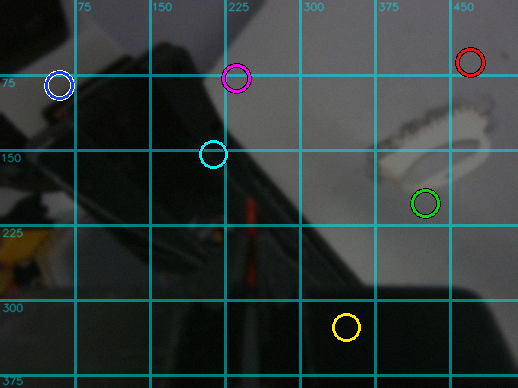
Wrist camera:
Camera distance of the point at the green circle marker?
Roughly 432mm from the viewpoint.
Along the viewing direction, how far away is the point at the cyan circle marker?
It's about 161mm away.
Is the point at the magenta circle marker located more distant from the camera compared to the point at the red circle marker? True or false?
True.
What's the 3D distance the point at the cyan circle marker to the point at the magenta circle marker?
Estimated: 504mm.
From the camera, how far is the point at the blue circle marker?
The depth is 148mm.
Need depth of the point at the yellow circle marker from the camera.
Estimated at 31mm.
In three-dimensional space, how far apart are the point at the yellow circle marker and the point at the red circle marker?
I get 526mm.
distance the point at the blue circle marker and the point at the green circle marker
Close to 435mm.
